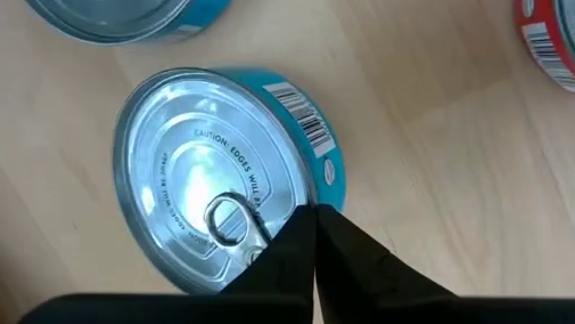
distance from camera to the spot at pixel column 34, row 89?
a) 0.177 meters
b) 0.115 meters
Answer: a
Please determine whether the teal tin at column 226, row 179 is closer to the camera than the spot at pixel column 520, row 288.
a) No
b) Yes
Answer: b
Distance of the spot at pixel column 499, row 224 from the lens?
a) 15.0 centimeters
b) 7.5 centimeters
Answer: a
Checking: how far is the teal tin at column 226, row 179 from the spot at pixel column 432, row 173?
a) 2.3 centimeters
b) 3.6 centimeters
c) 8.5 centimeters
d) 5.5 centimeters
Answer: c
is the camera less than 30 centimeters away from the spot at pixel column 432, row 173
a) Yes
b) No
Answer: a
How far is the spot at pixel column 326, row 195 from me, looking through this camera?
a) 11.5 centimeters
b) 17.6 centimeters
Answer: a
